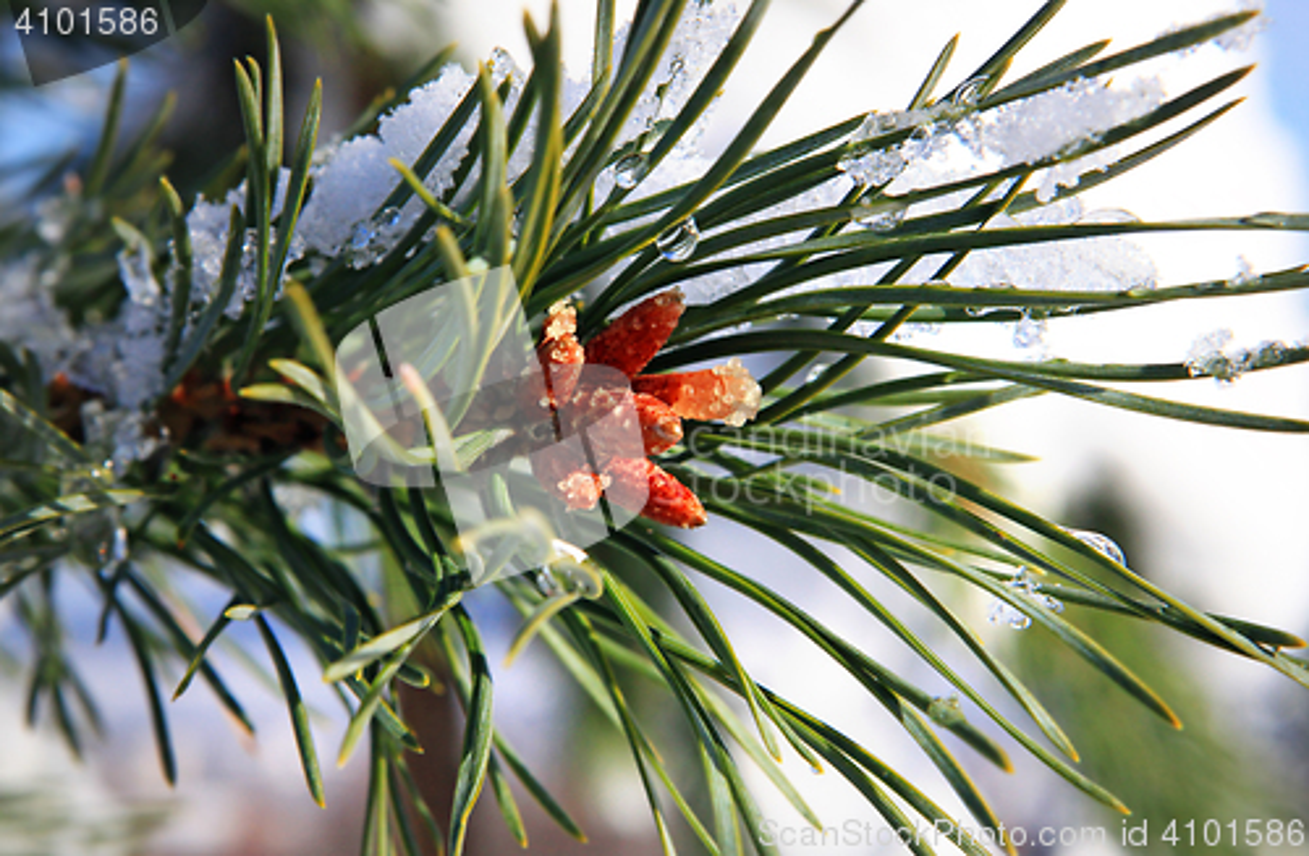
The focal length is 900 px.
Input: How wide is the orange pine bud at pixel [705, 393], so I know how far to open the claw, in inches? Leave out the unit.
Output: 0.2
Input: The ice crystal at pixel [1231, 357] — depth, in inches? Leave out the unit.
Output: 2.9
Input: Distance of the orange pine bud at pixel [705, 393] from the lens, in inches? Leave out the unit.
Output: 3.4
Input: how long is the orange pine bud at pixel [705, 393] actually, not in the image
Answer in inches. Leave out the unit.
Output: 0.5
